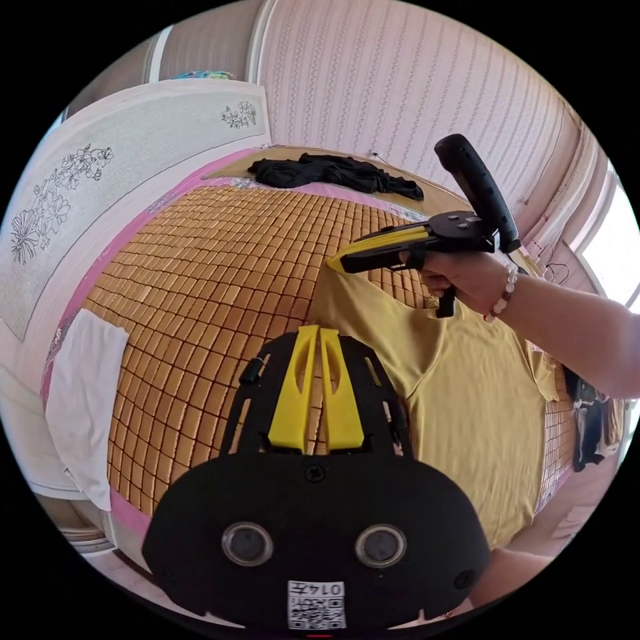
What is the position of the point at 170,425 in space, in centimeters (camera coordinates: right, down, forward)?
(-21.0, 13.7, 18.6)

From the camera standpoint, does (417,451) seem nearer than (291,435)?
No

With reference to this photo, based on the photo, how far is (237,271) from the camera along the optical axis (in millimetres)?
336

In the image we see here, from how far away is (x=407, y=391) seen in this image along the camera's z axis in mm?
259

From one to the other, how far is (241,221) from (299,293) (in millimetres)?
298

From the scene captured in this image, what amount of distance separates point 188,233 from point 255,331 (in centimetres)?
36.5

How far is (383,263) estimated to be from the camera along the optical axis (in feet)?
0.547

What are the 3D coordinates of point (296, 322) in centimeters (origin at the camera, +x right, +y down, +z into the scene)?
(-4.1, -0.6, 29.6)

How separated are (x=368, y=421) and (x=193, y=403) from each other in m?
0.251

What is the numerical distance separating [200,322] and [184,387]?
0.355 ft

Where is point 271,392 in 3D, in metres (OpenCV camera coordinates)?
(-0.022, 0.029, 0.077)

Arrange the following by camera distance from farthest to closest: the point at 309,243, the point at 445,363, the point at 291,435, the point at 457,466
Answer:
the point at 309,243
the point at 445,363
the point at 457,466
the point at 291,435

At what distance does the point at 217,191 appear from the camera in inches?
20.44

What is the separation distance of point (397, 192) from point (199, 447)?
42.85 inches

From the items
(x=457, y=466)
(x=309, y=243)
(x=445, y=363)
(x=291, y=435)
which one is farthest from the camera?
(x=309, y=243)

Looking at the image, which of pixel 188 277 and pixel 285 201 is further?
pixel 285 201

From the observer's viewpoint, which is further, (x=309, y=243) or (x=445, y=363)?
(x=309, y=243)

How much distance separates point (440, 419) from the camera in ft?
0.808

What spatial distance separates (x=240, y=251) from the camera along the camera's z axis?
0.366 m

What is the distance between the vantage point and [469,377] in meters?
0.294

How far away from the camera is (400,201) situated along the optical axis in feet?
2.211

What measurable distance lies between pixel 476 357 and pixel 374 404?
39.9 cm

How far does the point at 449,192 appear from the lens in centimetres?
104.3
